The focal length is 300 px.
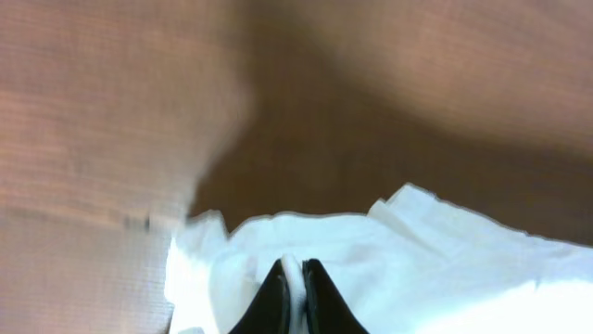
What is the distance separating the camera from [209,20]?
8.21 inches

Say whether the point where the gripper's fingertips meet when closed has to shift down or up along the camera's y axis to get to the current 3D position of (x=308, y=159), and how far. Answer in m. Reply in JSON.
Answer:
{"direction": "up", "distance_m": 0.040}

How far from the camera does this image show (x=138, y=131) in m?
0.213

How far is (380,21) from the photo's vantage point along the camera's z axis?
225 mm

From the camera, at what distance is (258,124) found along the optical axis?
0.735 ft

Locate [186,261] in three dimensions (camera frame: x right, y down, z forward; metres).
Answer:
(-0.086, 0.072, 0.230)

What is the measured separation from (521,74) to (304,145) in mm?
192

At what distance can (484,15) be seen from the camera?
23.6 cm

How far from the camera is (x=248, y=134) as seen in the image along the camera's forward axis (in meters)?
0.224

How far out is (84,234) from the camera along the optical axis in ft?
0.716

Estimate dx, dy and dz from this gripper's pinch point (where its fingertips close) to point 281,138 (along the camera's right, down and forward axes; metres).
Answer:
(-0.012, -0.055, 0.133)

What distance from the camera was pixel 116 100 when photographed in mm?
208

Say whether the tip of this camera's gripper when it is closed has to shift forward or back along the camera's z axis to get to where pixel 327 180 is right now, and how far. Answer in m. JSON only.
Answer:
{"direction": "forward", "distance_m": 0.143}

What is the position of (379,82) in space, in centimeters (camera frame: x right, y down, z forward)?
(6.2, -6.6, 23.2)

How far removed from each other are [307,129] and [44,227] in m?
0.203

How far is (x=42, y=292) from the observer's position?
0.220 meters

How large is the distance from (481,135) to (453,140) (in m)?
0.026

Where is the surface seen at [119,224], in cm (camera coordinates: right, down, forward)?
(-13.2, 4.2, 22.1)

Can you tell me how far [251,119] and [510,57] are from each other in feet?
0.713

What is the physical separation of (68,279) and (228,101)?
0.178 metres

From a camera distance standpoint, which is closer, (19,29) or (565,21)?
(19,29)

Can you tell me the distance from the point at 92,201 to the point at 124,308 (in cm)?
8.7

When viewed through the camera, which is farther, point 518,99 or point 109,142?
point 518,99

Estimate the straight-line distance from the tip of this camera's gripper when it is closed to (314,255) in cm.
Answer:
13.3

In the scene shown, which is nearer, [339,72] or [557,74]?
[339,72]
